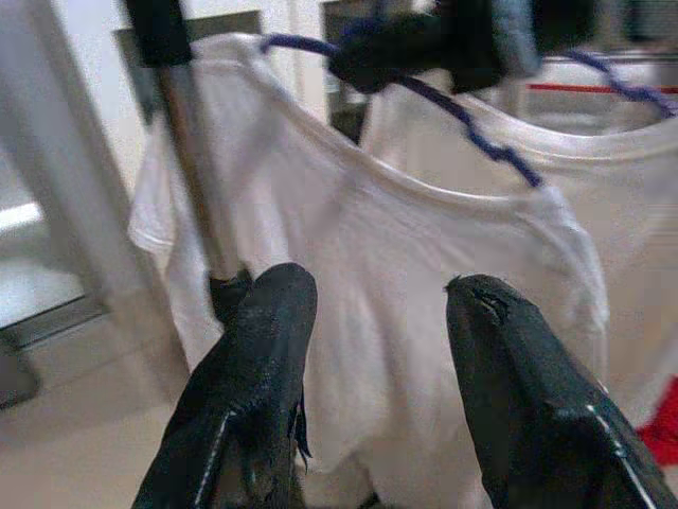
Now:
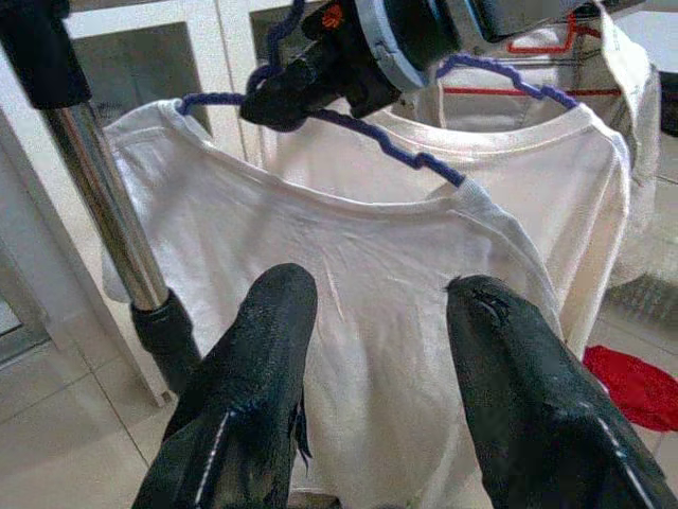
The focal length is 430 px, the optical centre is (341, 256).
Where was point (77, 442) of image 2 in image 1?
[127, 412]
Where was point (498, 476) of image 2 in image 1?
on the gripper
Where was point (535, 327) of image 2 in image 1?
on the gripper
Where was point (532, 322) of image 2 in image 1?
on the gripper
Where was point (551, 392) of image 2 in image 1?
on the gripper
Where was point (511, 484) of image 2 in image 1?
on the gripper
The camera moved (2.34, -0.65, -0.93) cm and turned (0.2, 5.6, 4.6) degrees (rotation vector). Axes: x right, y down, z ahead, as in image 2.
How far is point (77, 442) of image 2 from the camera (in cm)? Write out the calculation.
Same point in image 1: (127, 412)
Lens distortion: small
With the camera's turn undone = (127, 412) rotated by (-0.2, -5.6, -4.6) degrees = (86, 442)
Shift in x = 86 − 77 = 9 px, too small to triangulate
Depth by eye ≈ 94.8 cm
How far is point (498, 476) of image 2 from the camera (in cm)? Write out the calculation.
Same point in image 1: it moves with the camera, so can't triangulate
Depth by eye ≈ 6.9 cm
